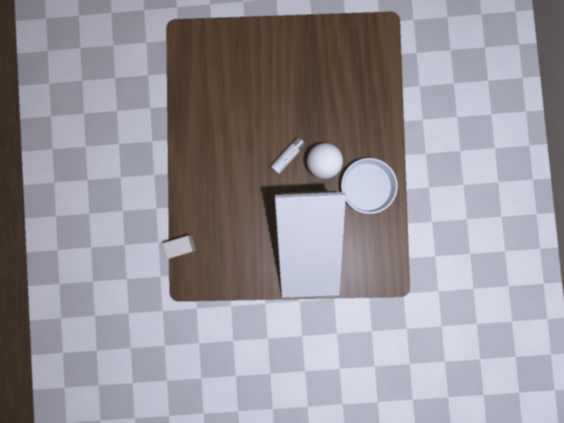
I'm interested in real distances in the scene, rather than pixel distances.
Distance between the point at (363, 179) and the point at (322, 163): 2.7 inches
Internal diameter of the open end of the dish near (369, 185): 2.5 inches
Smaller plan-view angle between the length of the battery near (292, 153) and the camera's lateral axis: 48 degrees
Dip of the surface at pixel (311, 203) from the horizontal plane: 37 degrees
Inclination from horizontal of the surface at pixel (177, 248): 0 degrees
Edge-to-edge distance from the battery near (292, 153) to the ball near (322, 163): 0.5 inches
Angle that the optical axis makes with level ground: 87 degrees
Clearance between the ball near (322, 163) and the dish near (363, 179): 0.3 inches
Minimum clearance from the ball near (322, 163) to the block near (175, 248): 6.6 inches
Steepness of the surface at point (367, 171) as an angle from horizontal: 0 degrees
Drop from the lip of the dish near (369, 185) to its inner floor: 0.5 inches
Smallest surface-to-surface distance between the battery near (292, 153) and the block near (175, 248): 5.2 inches
